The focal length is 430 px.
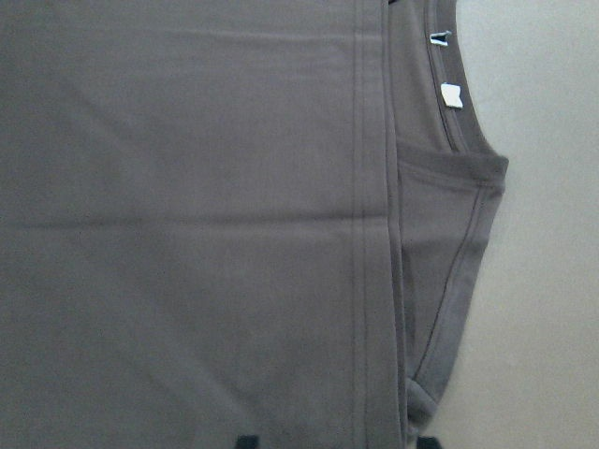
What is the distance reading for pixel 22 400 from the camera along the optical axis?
0.677 feet

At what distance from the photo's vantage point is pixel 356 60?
0.312 metres

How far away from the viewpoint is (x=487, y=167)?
0.271m

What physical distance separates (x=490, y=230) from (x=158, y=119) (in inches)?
8.65

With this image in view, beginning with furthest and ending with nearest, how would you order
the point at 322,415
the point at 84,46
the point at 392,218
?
the point at 84,46
the point at 392,218
the point at 322,415

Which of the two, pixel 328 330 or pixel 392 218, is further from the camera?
pixel 392 218

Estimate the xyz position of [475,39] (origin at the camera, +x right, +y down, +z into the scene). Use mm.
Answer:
(133, -139, 327)

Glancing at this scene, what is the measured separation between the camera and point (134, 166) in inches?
10.51

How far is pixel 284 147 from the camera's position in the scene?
10.88 inches

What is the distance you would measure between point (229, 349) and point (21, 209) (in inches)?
5.88

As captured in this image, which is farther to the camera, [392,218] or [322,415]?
[392,218]

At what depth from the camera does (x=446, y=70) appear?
0.310m

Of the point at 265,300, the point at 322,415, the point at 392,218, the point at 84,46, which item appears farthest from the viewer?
the point at 84,46

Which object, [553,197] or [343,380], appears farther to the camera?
[553,197]

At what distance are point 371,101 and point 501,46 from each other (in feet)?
0.387

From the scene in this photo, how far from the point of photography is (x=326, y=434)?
20.2 centimetres

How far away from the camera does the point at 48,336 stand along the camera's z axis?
8.64 inches

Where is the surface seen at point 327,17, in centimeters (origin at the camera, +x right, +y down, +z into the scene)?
(2.0, -15.8, 33.1)

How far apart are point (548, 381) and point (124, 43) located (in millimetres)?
343

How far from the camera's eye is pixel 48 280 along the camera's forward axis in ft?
0.761

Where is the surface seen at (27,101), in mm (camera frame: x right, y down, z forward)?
(-182, -81, 287)

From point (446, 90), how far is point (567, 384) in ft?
0.642

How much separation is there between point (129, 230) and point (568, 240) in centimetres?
25.5
